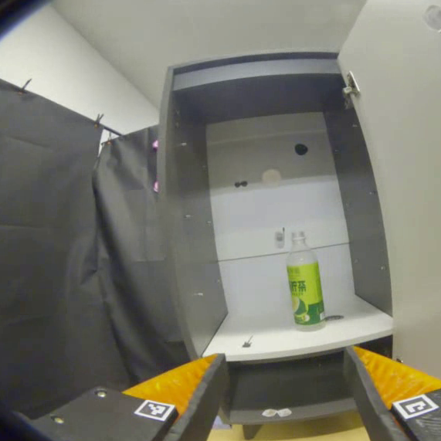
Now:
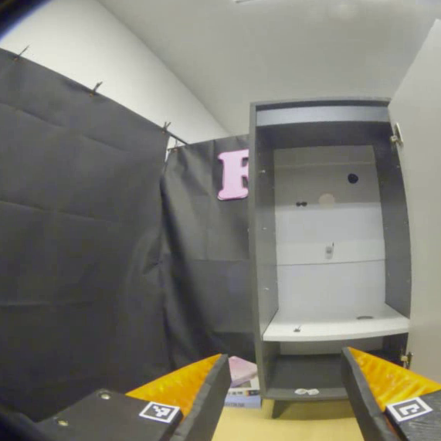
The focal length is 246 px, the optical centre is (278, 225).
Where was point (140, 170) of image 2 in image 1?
[70, 168]
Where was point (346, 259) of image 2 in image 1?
[301, 246]
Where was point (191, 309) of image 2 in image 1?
[139, 316]
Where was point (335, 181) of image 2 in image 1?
[280, 153]
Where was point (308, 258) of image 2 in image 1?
[255, 249]
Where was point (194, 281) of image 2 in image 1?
[136, 285]
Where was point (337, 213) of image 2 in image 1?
[282, 193]
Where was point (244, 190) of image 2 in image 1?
hidden
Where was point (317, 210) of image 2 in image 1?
[261, 190]
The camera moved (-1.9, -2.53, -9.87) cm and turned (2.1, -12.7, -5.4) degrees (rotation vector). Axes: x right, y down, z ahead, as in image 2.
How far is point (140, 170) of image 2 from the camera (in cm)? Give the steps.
In image 1: (70, 168)
Lens distortion: too large to triangulate
Depth by eye ≈ 120.3 cm
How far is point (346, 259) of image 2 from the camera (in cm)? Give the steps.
In image 1: (301, 246)
Lens distortion: too large to triangulate
Depth by eye ≈ 76.8 cm
